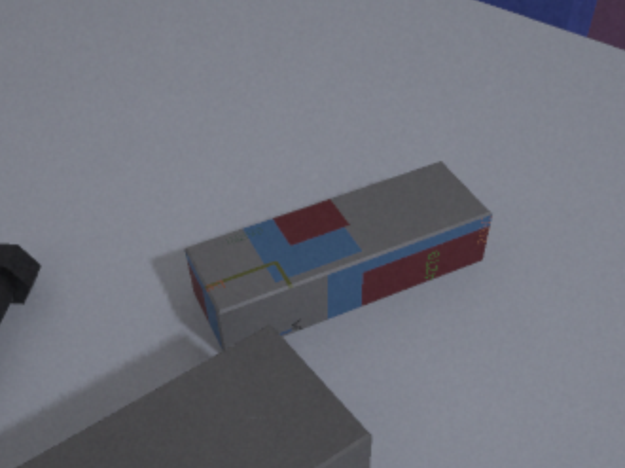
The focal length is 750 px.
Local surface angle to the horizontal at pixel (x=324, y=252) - 0°
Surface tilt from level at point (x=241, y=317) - 89°
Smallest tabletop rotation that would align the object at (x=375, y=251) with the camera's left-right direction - 26°
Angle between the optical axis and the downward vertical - 46°
